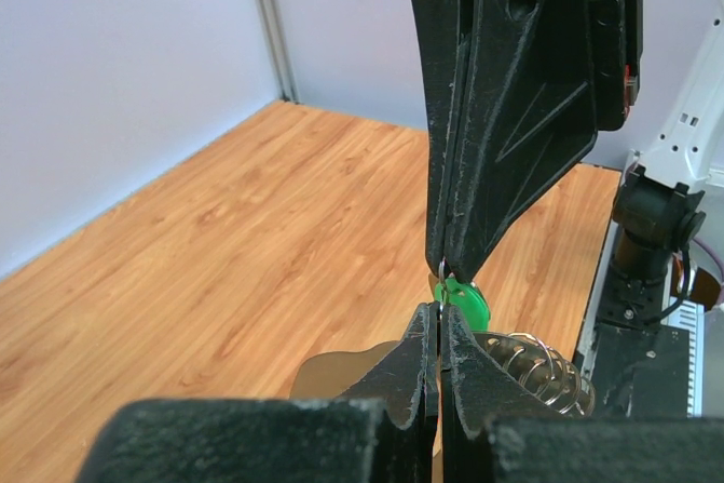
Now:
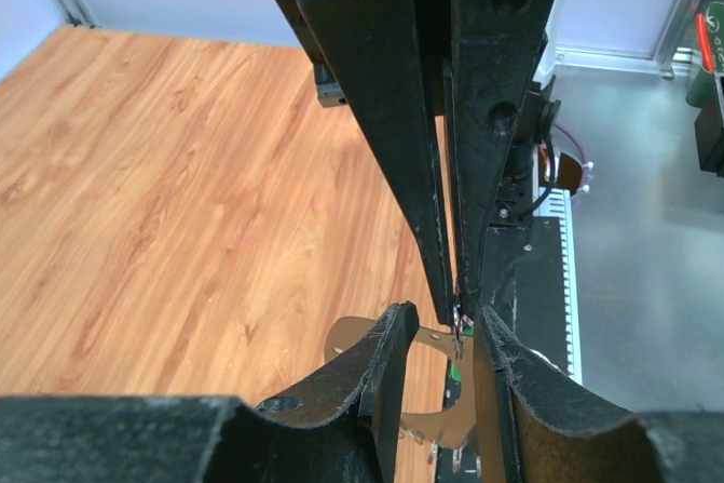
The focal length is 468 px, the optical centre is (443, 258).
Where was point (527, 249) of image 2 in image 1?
[649, 355]
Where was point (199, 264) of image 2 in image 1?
[332, 302]
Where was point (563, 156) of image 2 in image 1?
[700, 270]
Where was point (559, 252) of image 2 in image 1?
[686, 366]
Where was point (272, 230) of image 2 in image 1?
[401, 286]
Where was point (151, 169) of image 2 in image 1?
[313, 216]
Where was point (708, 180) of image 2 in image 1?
out of view
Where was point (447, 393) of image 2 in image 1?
out of view
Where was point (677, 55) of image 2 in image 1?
out of view
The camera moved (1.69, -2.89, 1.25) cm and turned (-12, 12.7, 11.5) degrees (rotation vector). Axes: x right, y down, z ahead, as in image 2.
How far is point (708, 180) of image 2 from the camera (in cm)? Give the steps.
In image 1: out of view, so can't triangulate
Estimated depth ≈ 61.6 cm
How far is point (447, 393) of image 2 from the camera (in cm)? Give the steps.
In image 1: out of view, so can't triangulate
Estimated depth ≈ 44.4 cm
